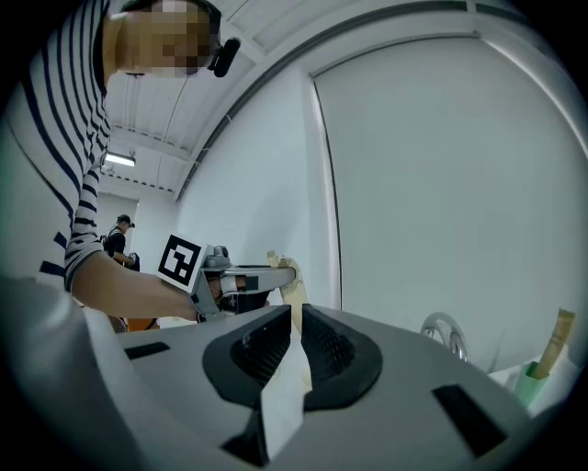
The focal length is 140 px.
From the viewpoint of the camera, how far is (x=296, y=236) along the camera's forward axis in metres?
0.397

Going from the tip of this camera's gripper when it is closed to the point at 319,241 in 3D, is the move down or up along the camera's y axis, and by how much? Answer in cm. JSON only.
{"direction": "up", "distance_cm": 3.5}

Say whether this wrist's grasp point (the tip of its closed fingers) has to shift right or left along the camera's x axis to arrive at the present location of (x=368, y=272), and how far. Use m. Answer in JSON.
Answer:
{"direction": "right", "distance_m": 0.238}

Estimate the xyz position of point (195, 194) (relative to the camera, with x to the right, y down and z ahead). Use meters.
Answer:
(-1.332, -0.548, 1.580)

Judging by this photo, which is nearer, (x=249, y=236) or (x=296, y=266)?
(x=296, y=266)

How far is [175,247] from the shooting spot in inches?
5.87

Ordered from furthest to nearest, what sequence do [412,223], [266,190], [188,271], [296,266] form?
1. [266,190]
2. [412,223]
3. [296,266]
4. [188,271]

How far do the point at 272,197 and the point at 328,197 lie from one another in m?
0.213

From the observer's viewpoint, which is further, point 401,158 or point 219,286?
point 401,158

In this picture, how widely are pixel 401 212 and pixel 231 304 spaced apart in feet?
1.628

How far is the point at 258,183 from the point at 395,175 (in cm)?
53.2

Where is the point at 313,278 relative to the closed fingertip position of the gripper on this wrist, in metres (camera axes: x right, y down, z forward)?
(0.057, 0.061, 0.253)

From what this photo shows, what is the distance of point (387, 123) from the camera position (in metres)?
0.411

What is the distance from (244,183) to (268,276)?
2.036ft

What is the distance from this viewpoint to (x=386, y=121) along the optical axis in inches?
16.26

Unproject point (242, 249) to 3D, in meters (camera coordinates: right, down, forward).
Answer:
(-0.229, 0.061, 0.576)

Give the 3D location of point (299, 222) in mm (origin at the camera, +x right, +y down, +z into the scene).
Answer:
(14, -39, 397)

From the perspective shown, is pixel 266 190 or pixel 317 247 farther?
pixel 266 190

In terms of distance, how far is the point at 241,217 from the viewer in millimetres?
622

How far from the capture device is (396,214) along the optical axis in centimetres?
37.2

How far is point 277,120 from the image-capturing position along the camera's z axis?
590 millimetres

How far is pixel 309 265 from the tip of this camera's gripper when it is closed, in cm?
25.5

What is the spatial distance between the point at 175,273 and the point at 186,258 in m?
0.026

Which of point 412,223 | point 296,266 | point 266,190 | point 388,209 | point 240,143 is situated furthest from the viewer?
point 240,143

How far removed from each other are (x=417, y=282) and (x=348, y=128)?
67.0cm

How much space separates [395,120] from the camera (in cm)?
38.9

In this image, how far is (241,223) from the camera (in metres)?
0.615
